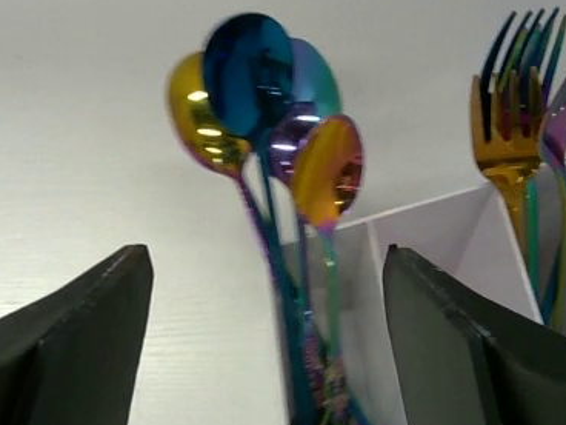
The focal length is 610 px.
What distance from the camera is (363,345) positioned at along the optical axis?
32.8 cm

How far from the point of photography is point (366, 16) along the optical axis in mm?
427

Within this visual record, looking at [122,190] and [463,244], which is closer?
[463,244]

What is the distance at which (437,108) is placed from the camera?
0.397 m

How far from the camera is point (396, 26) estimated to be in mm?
424

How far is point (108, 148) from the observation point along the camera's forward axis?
1.257 ft

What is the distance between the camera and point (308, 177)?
0.808 feet

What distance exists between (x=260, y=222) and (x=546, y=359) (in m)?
0.198

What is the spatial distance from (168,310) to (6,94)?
191mm

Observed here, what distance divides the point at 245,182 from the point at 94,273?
0.149 meters

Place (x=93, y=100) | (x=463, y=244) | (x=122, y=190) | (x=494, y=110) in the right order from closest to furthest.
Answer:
(x=494, y=110) < (x=463, y=244) < (x=122, y=190) < (x=93, y=100)

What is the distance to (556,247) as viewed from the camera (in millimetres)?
258

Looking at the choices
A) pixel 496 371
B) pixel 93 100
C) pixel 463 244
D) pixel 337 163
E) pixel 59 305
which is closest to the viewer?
pixel 496 371

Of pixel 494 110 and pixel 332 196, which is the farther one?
pixel 332 196

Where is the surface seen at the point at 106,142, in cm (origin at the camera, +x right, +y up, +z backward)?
(-11.3, 4.5, -38.5)

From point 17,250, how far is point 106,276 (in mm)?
267

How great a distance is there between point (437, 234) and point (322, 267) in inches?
2.16

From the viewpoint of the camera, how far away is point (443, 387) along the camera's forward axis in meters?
0.102

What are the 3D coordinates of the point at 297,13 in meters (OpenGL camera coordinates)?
(0.010, 0.143, -0.428)

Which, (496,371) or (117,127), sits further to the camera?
(117,127)

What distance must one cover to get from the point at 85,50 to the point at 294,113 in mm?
237

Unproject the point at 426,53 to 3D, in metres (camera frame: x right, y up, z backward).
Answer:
(0.099, 0.110, -0.414)

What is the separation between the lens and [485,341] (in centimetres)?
8.7
